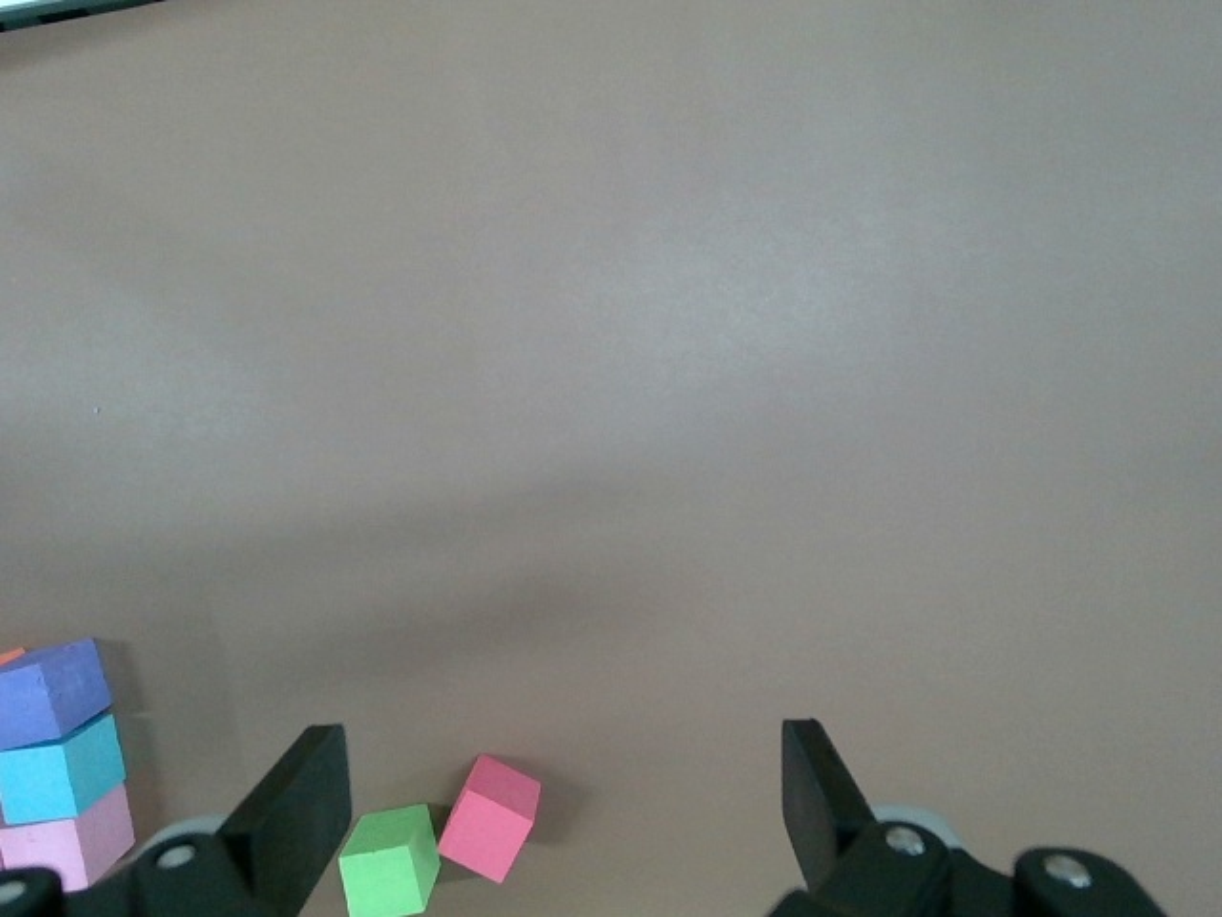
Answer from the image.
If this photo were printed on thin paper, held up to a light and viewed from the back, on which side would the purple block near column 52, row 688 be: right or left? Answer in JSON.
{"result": "right"}
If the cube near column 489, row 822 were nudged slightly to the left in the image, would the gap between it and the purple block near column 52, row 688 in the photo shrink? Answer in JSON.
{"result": "yes"}
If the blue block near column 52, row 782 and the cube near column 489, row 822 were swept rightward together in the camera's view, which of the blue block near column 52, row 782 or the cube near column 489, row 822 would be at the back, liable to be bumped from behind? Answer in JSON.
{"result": "the blue block"}
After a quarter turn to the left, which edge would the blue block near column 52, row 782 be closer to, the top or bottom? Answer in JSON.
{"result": "bottom"}
